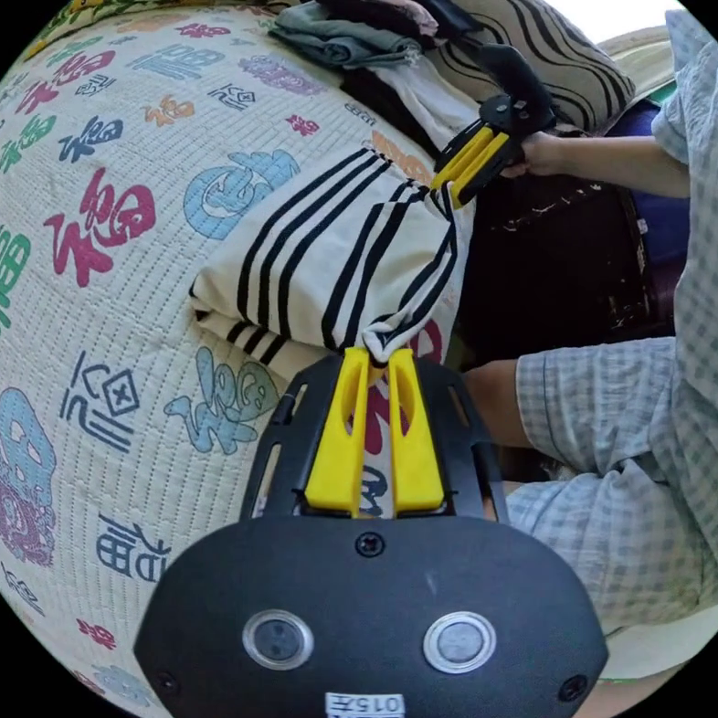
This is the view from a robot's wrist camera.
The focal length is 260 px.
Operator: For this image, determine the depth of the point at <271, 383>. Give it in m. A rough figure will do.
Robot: 0.21 meters
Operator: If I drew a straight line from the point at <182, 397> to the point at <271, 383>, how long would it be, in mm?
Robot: 75 millimeters
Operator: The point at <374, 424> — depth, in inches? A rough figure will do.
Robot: 10 inches
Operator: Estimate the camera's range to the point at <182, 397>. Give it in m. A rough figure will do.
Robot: 0.17 meters
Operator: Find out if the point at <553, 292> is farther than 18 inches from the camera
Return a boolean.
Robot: true
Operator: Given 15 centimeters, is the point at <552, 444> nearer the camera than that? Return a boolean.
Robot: false
